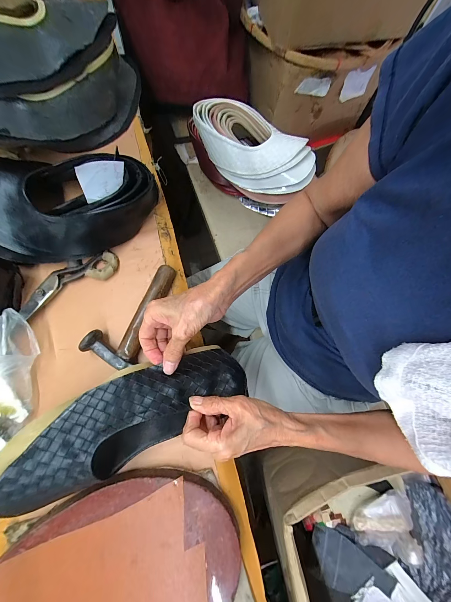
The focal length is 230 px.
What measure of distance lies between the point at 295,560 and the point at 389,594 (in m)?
0.313

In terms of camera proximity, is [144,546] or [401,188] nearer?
[401,188]

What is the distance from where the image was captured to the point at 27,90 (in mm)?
308

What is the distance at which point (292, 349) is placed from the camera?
1.208ft

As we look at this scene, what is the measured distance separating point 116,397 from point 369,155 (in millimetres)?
339

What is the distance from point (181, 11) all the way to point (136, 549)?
38.19 inches

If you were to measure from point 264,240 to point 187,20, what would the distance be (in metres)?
0.664

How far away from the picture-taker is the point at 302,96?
62.8 centimetres

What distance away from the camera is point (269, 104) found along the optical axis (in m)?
0.713

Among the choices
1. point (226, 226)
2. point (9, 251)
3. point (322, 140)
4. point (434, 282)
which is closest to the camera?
point (434, 282)

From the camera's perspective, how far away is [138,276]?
355 mm

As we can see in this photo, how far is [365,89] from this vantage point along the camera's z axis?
67.0 cm

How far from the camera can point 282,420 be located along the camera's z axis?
0.250 meters

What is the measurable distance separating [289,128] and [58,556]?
3.319 ft

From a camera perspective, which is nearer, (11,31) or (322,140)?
(11,31)

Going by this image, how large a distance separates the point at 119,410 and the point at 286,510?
0.821 feet

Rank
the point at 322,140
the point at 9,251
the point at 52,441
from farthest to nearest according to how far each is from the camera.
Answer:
the point at 322,140 > the point at 9,251 > the point at 52,441

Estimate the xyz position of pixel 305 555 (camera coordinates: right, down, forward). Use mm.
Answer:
(148, 468, 431)

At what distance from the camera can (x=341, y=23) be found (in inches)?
20.69

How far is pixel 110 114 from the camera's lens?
0.382 m

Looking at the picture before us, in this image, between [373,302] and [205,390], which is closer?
[373,302]

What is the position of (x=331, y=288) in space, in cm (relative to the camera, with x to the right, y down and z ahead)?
(10.7, -1.2, 23.7)

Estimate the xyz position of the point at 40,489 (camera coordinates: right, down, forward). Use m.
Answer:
(-0.174, 0.177, 0.220)
